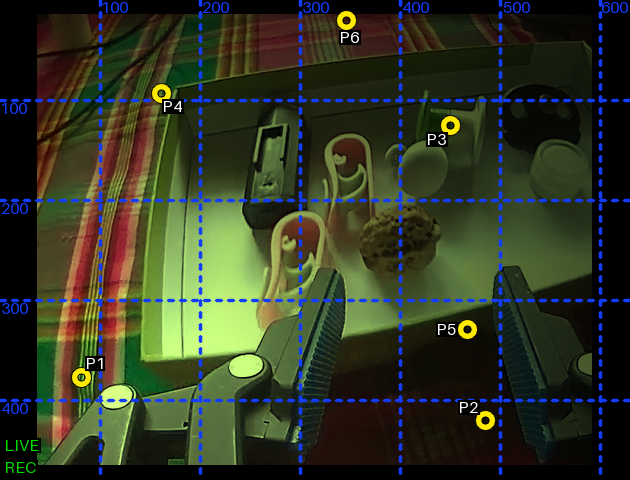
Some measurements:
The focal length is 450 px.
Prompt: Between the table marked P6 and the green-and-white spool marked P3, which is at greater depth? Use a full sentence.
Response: In this photo, of the table marked P6 and the green-and-white spool marked P3, the more distant one is the table.

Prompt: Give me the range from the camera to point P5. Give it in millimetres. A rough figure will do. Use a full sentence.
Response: In camera coordinates, point P5 has a depth of 143 millimeters.

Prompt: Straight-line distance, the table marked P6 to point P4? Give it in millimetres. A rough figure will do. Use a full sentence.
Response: The direct distance between the table marked P6 and point P4 works out to 148 millimeters.

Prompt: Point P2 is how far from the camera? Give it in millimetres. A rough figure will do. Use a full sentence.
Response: By my estimate, point P2 is 144 millimeters from the camera.

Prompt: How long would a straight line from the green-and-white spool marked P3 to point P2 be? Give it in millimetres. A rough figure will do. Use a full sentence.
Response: Between the green-and-white spool marked P3 and point P2, the distance is 131 millimeters.

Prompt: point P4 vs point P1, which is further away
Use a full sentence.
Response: Measured from the camera, the farther of point P4 and point P1 is point P4.

